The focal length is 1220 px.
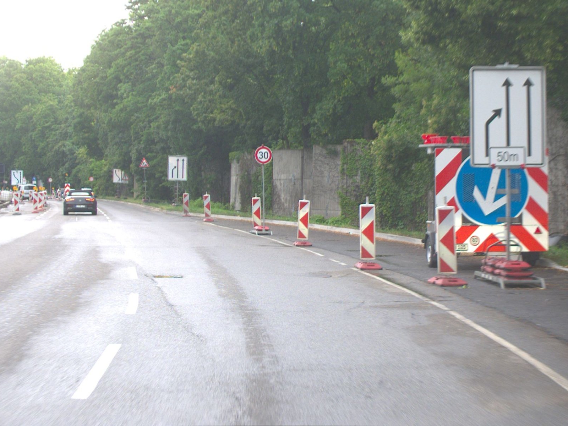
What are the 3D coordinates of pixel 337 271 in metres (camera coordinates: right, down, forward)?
(1.01, 1.10, 23.05)

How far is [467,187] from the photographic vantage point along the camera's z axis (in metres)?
23.3

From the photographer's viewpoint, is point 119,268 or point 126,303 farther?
point 119,268

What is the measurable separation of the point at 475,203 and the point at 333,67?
39.5 meters

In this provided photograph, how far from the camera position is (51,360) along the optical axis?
1055 cm

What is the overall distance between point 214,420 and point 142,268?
50.0 ft

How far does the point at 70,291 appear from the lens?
17.4 meters

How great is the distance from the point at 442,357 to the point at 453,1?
19415mm

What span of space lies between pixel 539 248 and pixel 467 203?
166cm

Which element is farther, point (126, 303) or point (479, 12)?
point (479, 12)

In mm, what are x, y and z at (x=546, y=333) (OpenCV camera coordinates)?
(2782, 1266, 12906)

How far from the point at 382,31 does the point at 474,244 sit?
108ft

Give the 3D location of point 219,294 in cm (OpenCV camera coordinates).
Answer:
(-94, 118, 1765)

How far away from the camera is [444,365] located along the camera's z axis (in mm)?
10491

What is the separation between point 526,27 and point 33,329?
18134 mm

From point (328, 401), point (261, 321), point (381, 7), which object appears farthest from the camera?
point (381, 7)

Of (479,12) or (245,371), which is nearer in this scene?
(245,371)

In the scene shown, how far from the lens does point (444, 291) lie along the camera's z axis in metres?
18.4

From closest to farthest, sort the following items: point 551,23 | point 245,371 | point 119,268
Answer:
point 245,371, point 119,268, point 551,23

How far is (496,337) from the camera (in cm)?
1253

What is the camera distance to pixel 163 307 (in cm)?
1568

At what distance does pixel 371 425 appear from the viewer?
7.83 meters

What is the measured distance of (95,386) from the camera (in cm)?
931
